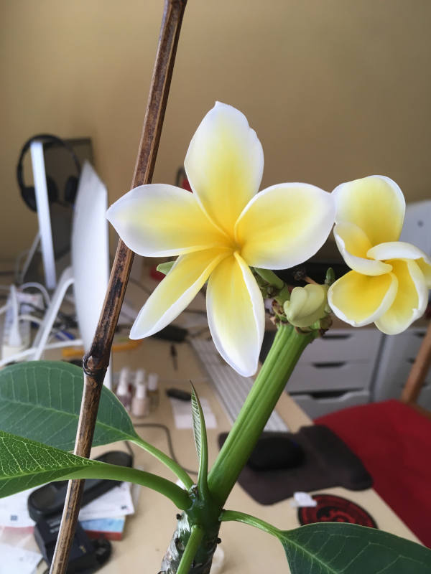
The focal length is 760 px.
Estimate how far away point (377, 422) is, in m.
1.735
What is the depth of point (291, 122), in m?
2.324
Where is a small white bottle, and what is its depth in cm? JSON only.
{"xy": [124, 388], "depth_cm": 146.6}
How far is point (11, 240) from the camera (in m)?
2.169
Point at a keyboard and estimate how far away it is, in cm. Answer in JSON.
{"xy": [229, 383], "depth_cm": 158.6}
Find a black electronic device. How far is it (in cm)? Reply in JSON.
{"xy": [58, 489], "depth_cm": 123.0}
